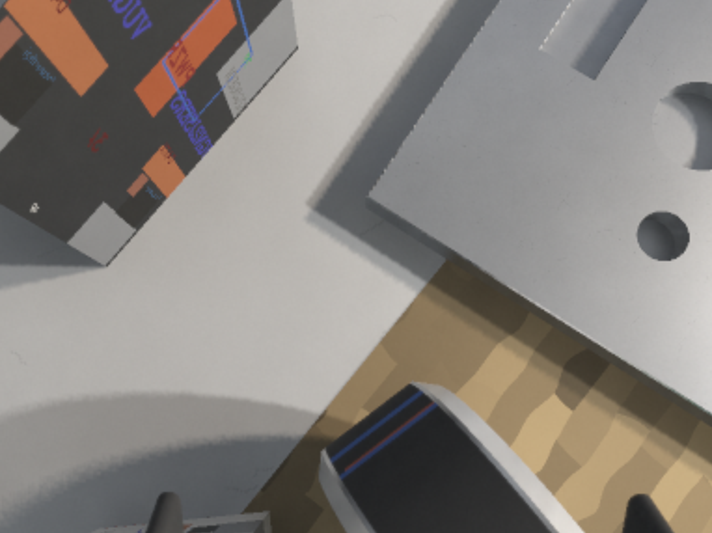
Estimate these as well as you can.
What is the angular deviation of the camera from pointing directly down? Around 11°.
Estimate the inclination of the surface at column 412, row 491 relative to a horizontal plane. Around 40°.
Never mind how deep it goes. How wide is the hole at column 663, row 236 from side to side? Around 1.5 centimetres.
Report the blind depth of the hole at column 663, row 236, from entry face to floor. Around 0.9 centimetres.
